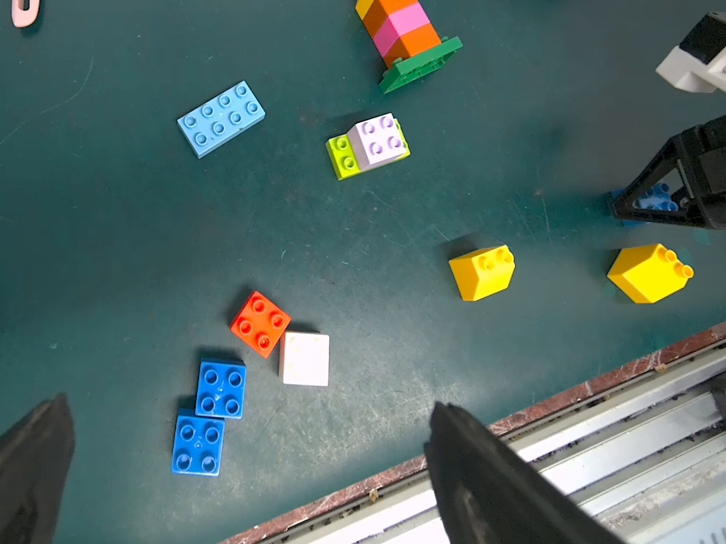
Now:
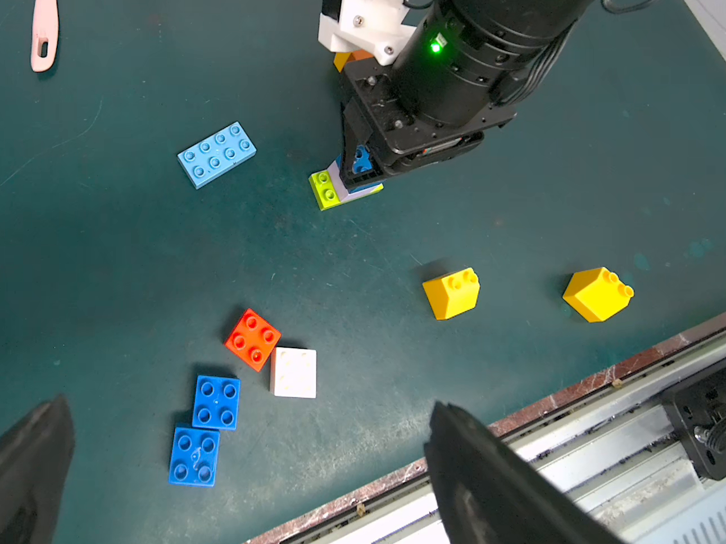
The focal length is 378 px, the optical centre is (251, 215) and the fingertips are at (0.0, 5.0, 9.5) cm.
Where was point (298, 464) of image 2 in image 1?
[308, 451]
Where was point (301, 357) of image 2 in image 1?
[312, 343]
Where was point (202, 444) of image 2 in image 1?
[206, 433]
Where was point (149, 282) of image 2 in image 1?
[149, 261]
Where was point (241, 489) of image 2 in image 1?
[248, 476]
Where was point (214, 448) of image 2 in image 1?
[219, 437]
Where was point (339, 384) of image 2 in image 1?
[353, 370]
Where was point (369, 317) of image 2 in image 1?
[388, 298]
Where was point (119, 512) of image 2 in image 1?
[122, 498]
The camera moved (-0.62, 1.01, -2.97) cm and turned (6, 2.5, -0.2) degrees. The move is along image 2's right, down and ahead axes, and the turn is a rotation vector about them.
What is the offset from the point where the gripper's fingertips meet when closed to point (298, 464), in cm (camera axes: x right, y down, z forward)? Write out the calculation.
Match in image 1: (308, 451)
Lens distortion: small
Corrected for the turn = (308, 451) rotated by (-6, -2.5, 0.2) degrees = (294, 509)
Parallax in y = 509 - 464 = 45 px
Pixels from centre = 509 - 215 = 294 px
Depth = (focal length × move down - pixels from centre × move ahead) / parallax = (378 × 1.01 - 294 × (-2.97)) / 45 = (381.78 - (-873.18)) / 45 = 1254.96 / 45 = 27.9 cm
Right of the camera ≈ 3.5 cm
Down from the camera ≈ 17.2 cm
From the fingertips = (right, down, depth) - fingertips = (3.5, 17.2, 27.9) - (0.0, 5.0, 9.5) = (3.5, 12.2, 18.4) cm
Between the fingers? no
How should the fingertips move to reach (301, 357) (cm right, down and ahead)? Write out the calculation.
Match in image 1: (312, 343)
Lens distortion: small
Corrected for the turn = (312, 343) rotated by (-6, -2.5, 0.2) degrees = (297, 388)
Parallax in y = 388 - 357 = 31 px
Pixels from centre = 388 - 215 = 173 px
Depth = (focal length × move down - pixels from centre × move ahead) / parallax = (378 × 1.01 - 173 × (-2.97)) / 31 = (381.78 - (-513.81)) / 31 = 895.59 / 31 = 28.9 cm
Right of the camera ≈ 3.9 cm
Down from the camera ≈ 10.2 cm
From the fingertips = (right, down, depth) - fingertips = (3.9, 10.2, 28.9) - (0.0, 5.0, 9.5) = (3.9, 5.2, 19.4) cm
Between the fingers? no
